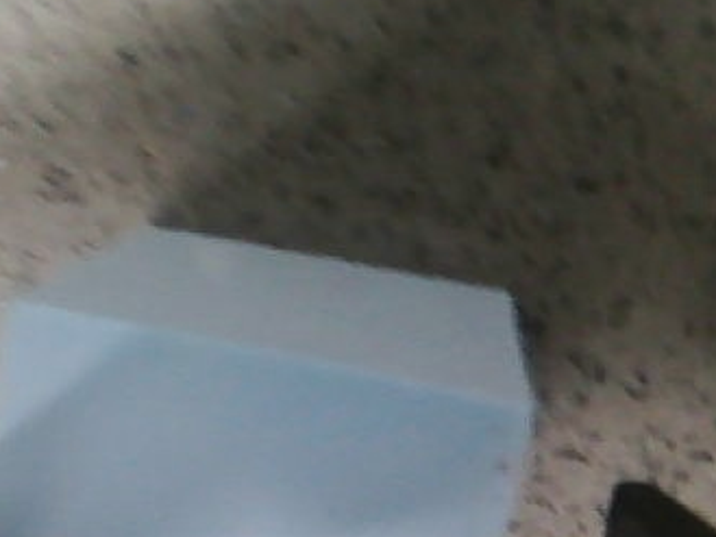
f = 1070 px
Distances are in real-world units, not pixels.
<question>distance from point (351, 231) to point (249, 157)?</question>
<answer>2 cm</answer>
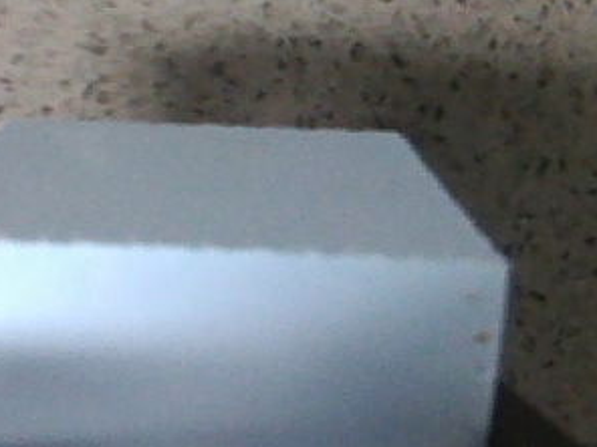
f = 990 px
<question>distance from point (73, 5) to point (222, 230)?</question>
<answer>11 cm</answer>
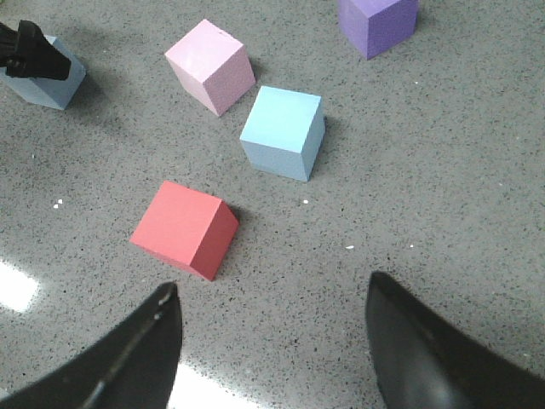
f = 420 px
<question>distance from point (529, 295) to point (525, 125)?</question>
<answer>16 cm</answer>
